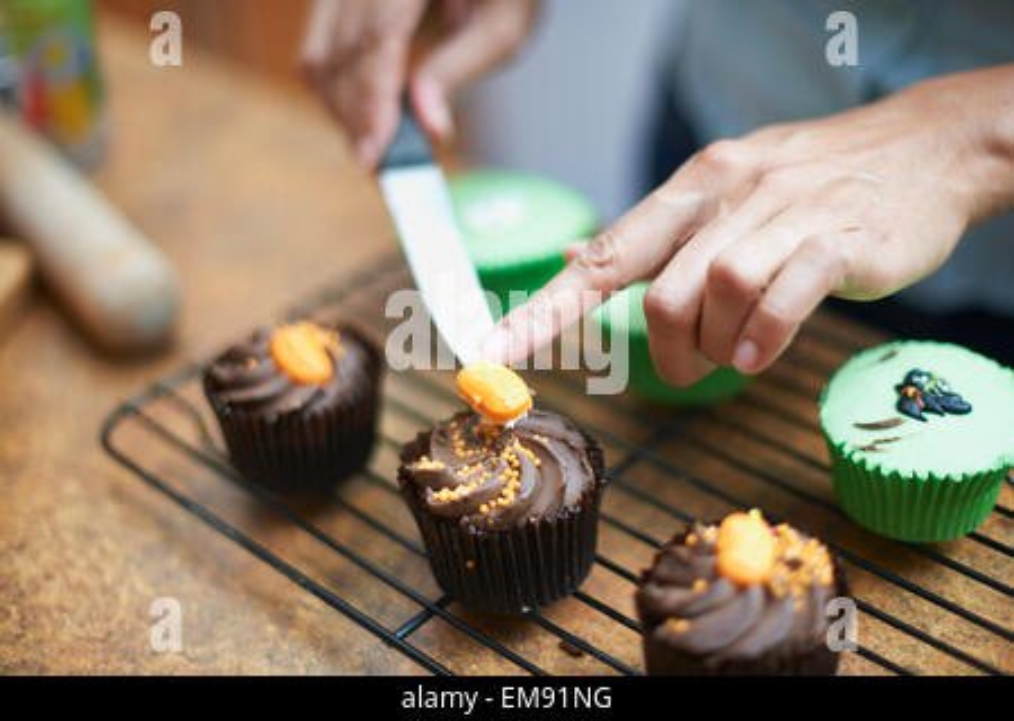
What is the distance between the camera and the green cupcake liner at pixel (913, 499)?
54.1 cm.
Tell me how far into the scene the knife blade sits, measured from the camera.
62.0 cm.
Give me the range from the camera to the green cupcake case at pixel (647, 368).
63.2 cm.
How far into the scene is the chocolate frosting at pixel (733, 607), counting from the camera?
48.0 cm.
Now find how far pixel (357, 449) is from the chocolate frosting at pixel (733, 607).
19.4 cm.
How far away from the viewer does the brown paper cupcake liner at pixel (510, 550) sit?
53.6 cm.
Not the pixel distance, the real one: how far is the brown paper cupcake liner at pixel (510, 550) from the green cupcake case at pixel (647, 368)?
12.7 cm.
